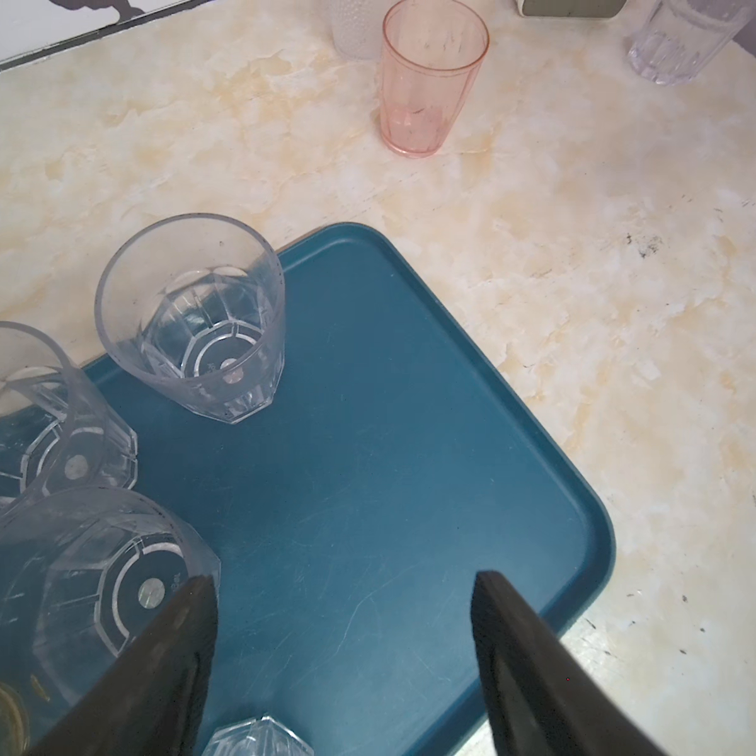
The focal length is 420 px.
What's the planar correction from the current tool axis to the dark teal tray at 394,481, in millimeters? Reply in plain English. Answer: The gripper should go 35 mm right and 87 mm down.
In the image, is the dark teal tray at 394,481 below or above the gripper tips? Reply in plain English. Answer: The dark teal tray at 394,481 appears above the gripper tips in the image.
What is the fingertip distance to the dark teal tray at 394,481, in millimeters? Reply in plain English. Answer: roughly 164 mm
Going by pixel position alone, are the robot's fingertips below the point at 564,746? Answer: No.
